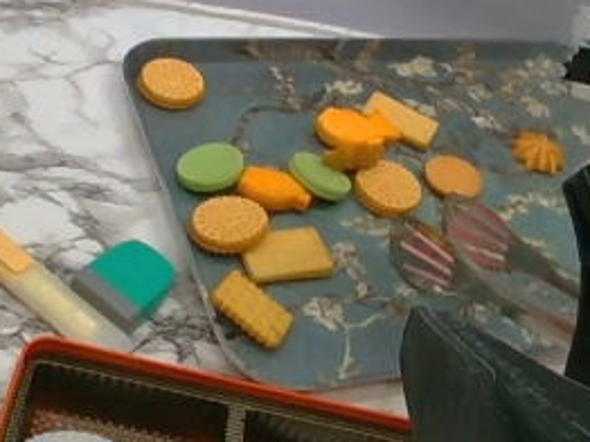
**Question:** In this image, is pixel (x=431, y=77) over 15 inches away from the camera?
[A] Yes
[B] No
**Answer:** [A] Yes

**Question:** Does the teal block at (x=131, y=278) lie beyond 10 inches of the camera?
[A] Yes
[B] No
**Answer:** [A] Yes

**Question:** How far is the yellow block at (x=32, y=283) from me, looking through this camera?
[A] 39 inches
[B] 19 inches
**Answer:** [B] 19 inches

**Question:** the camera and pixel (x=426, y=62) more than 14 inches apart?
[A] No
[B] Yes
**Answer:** [B] Yes

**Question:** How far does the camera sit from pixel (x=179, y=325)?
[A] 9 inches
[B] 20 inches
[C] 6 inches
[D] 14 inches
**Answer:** [B] 20 inches

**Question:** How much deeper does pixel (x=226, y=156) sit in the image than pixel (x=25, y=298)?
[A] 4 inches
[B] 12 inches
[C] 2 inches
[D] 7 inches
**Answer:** [A] 4 inches

